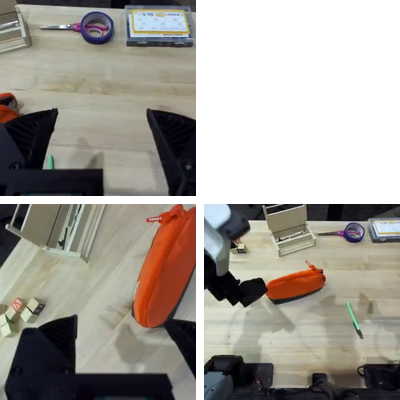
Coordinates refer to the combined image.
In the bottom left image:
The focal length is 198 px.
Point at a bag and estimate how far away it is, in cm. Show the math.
Location: (169, 264)
Endpoints: (143, 262), (192, 270)
Size in the image = √((192 − 143)² + (270 − 262)²) = 50 px
Actual size ≈ 8.8 cm
Depth = focal length × actual size / size in the image = 198 × 8.8 / 50 = 34.8 cm
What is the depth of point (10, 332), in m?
0.544
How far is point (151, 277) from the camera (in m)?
0.324
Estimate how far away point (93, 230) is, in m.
0.493
